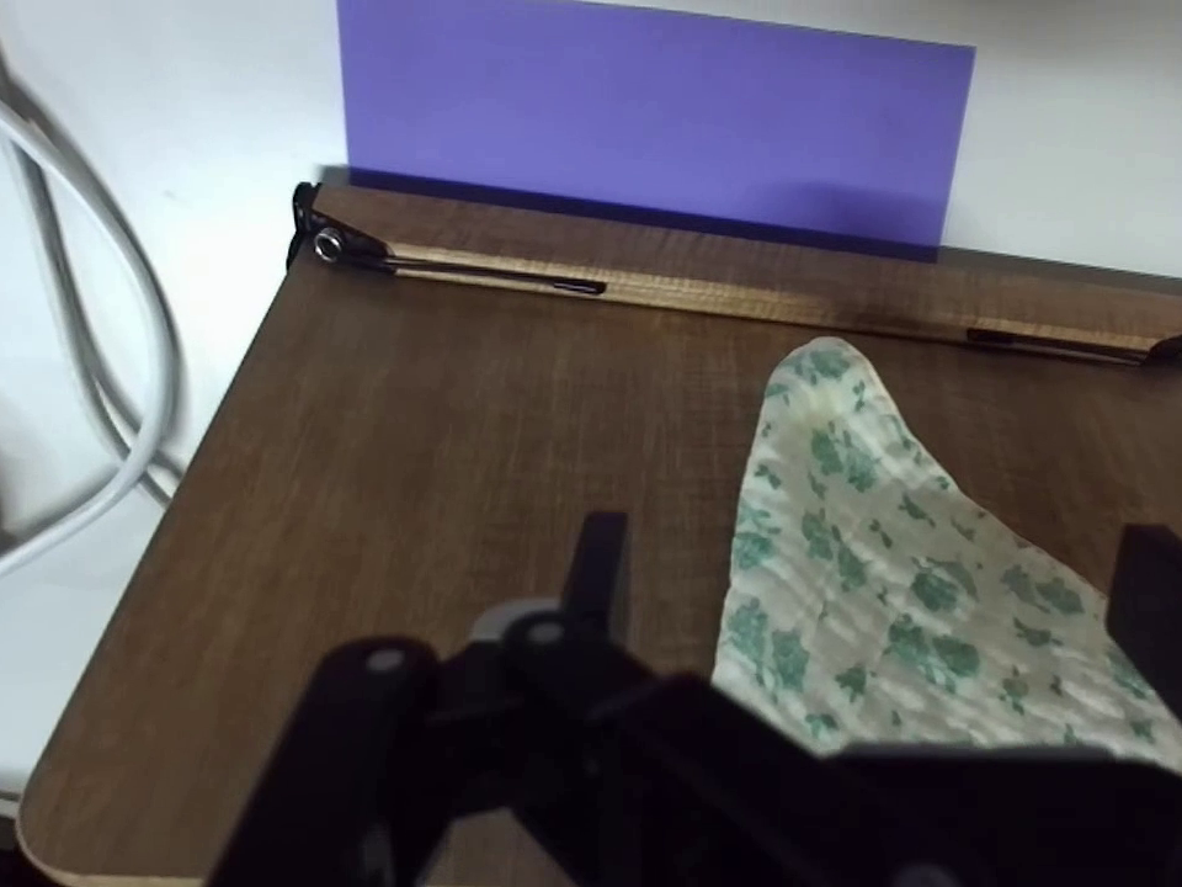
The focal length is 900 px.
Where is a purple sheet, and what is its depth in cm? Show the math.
Pixel: (720, 118)
Edge pixels: (342, 75), (957, 147)
Size in the image = √((957 − 342)² + (147 − 75)²) = 619 px
Real size ≈ 26.0 cm
Depth = focal length × real size / size in the image = 900 × 26.0 / 619 = 37.8 cm
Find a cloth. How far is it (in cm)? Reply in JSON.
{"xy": [912, 632], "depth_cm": 26.0}
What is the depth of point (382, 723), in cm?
9.6
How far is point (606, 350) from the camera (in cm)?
34.8
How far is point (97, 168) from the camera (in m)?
0.37
